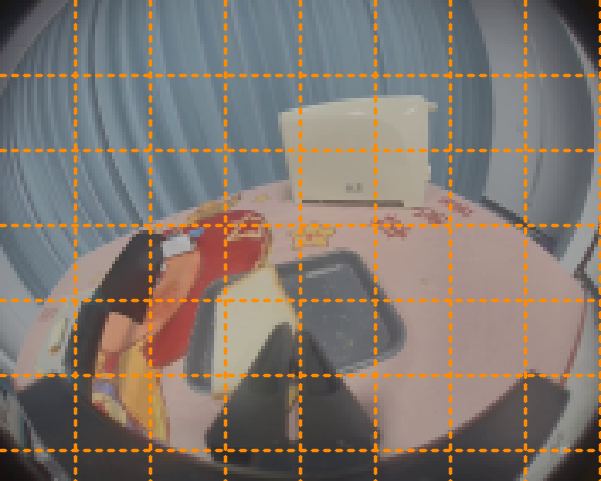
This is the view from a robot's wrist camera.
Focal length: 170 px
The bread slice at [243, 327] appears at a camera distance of 9 centimeters.
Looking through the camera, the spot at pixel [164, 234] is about 32 centimeters away.
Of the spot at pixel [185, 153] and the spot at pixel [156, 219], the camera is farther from the spot at pixel [156, 219].
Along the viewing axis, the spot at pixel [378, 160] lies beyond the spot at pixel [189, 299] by 5 centimeters.
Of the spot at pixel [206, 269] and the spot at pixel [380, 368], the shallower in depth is the spot at pixel [380, 368].
